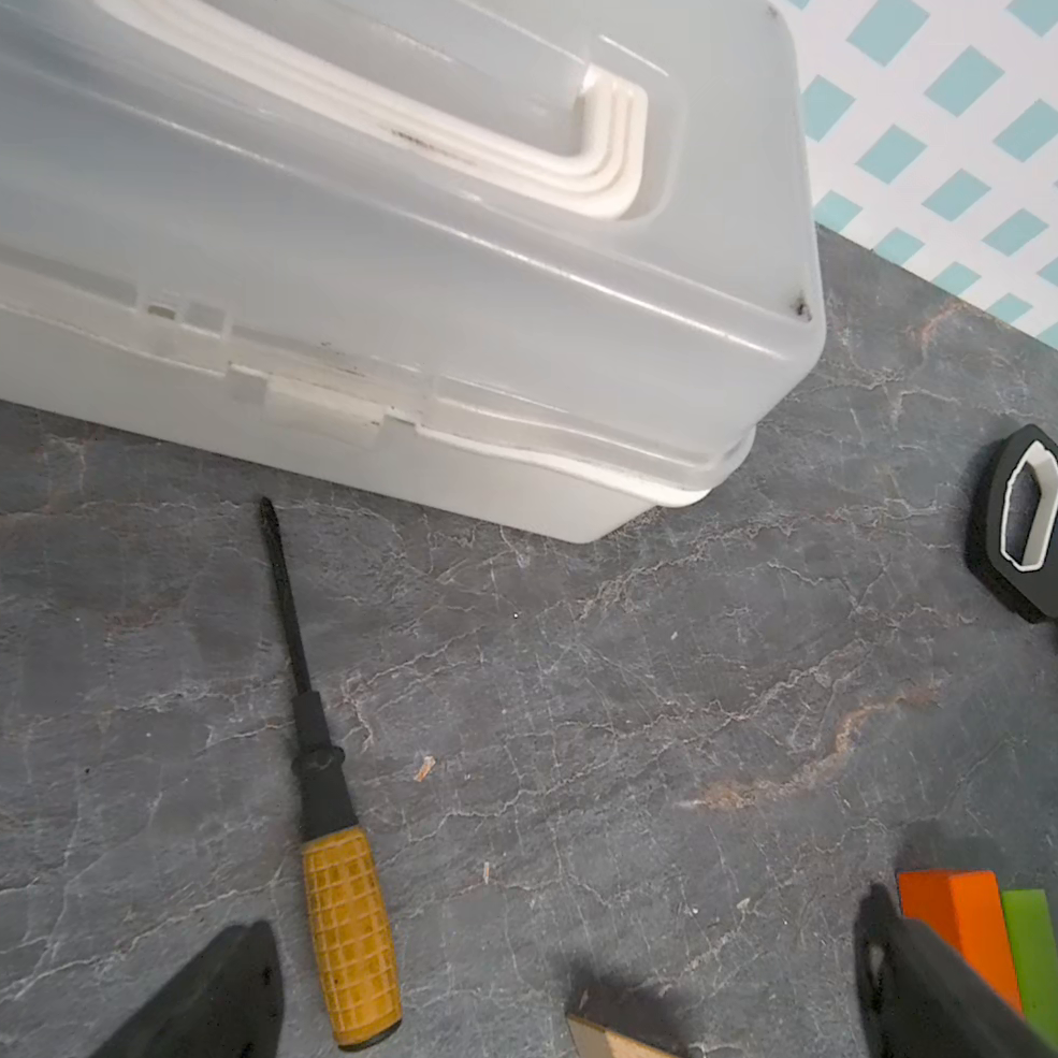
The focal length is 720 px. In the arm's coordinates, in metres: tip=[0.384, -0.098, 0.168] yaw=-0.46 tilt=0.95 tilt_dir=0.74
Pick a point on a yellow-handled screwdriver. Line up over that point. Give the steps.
Yellow-handled screwdriver: pixel (353, 944)
Going straight down, the gripper lands at: (349, 927)
Gap right in the picture ≈ 0.001 m
Gap up in the picture ≈ -0.004 m
Picture right, in the arm's axes = (cos(yaw), sin(yaw)) = (cos(-0.46), sin(-0.46)) = (0.896, -0.444)
Picture up, in the arm's axes = (-sin(yaw), cos(yaw)) = (0.444, 0.896)
Move = gap right × picture right + gap up × picture up = 0.001 × (0.896, -0.444) + (-0.004) × (0.444, 0.896) = (-0.001, -0.004) m
Goal = tip + move = (0.384, -0.098) + (-0.001, -0.004) = (0.383, -0.102) m
Distance to move = √((-0.001)² + (-0.004)²) = 0.004 m
Lined up before moving (within 0.02 m)? 0.004 < 0.02, so yes
